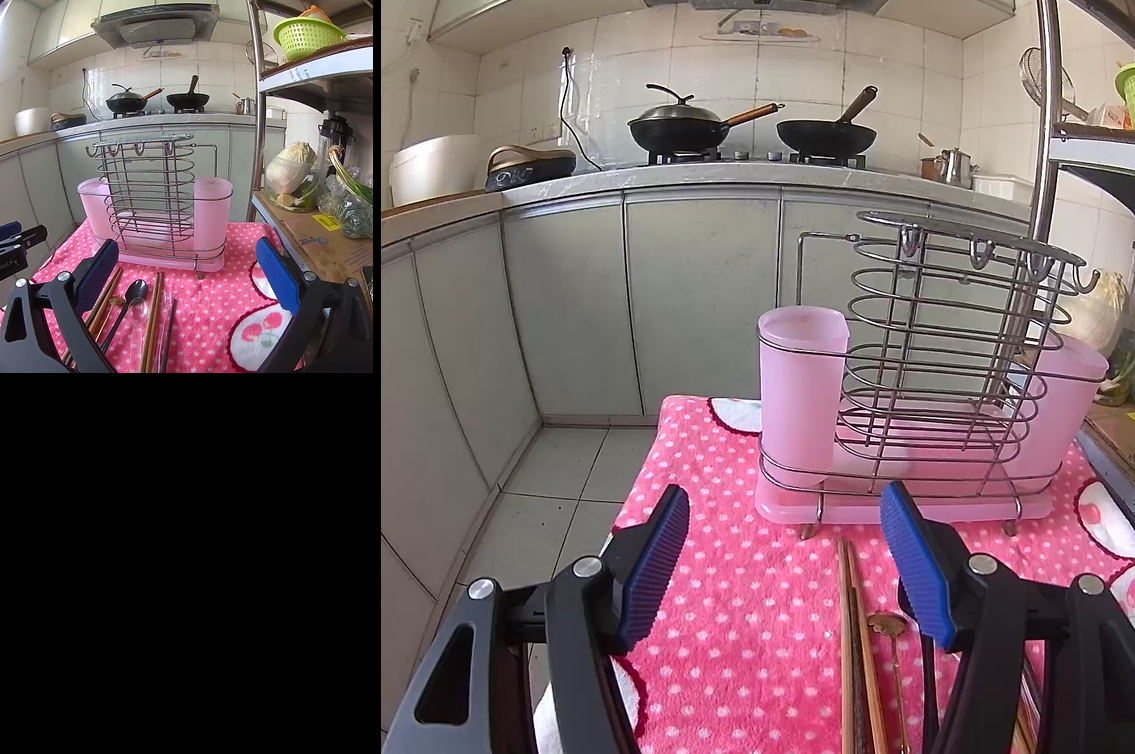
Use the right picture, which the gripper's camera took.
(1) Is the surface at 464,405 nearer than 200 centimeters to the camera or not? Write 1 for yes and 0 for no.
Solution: 1
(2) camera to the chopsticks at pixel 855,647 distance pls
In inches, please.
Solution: Estimated at 7.9 inches.
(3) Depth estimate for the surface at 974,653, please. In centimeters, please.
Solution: About 4.6 centimeters from the camera.
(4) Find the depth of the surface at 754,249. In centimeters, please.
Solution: 94.0 centimeters or so.
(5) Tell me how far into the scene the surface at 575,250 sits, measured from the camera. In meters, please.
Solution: Maybe 0.912 meters.
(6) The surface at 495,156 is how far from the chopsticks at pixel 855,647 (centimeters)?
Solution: That's roughly 125.9 centimeters.
